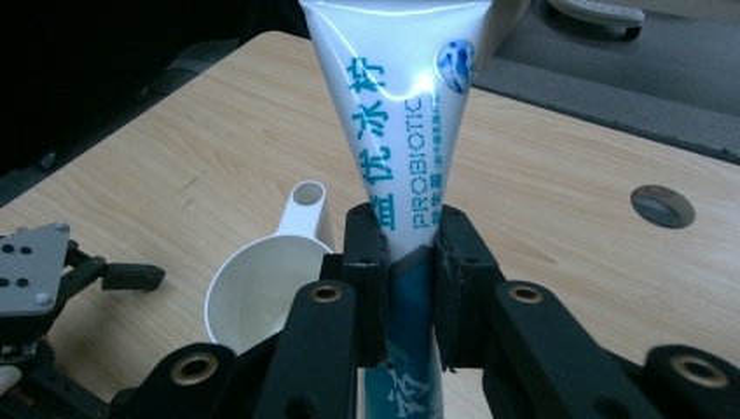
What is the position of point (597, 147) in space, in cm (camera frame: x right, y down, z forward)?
(23.0, -6.2, 38.0)

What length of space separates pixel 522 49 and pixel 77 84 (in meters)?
1.61

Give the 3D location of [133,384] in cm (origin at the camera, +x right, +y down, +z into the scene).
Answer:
(-17.1, 12.7, 27.2)

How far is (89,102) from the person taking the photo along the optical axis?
1241 millimetres

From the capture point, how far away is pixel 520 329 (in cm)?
6.0

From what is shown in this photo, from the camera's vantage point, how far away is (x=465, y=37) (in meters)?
0.07

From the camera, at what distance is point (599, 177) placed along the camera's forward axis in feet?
1.17

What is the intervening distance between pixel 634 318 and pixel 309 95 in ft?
1.29

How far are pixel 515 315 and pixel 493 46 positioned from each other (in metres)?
1.65

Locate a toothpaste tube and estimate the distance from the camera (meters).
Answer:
[402, 112], 0.078 meters

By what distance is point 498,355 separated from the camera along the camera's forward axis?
0.07 metres

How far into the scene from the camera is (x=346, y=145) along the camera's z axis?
1.331 feet

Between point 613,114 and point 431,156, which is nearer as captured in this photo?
point 431,156

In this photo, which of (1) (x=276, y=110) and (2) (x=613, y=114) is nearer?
(1) (x=276, y=110)

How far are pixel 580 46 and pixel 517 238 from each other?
62.49 inches

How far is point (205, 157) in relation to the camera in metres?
0.41

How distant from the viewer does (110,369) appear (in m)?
0.28

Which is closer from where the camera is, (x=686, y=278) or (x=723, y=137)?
(x=686, y=278)
